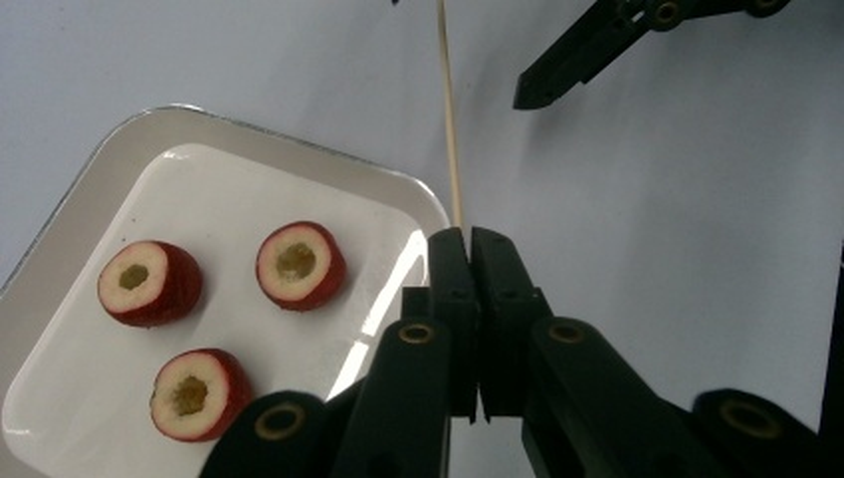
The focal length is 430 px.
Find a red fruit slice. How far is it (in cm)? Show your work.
Position in the image: (299, 263)
Edge pixels: (261, 286), (337, 248)
Apparent size = √((337 - 261)² + (286 - 248)²) = 85 px
Real size ≈ 2.8 cm
Depth = focal length · real size / apparent size = 430 · 2.8 / 85 = 14.2 cm
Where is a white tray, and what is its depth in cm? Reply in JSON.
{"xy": [194, 182], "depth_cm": 18.2}
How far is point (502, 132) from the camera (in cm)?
17.8
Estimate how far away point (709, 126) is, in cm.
16.9
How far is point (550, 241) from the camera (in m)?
0.162
